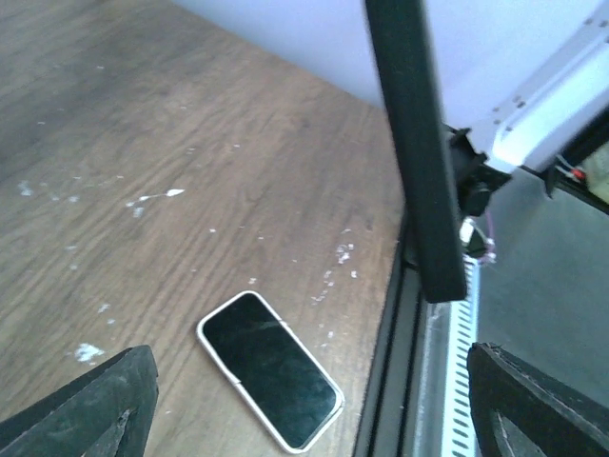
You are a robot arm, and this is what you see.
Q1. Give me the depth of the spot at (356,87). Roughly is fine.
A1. ~770 millimeters

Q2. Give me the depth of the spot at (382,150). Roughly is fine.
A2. ~650 millimeters

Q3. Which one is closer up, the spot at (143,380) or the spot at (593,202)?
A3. the spot at (143,380)

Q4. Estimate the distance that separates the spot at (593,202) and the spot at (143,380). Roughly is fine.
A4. ~964 millimeters

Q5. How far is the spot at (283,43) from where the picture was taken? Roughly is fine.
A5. ~755 millimeters

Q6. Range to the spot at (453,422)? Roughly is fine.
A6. ~395 millimeters

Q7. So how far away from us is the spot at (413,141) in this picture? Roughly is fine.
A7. ~84 millimeters

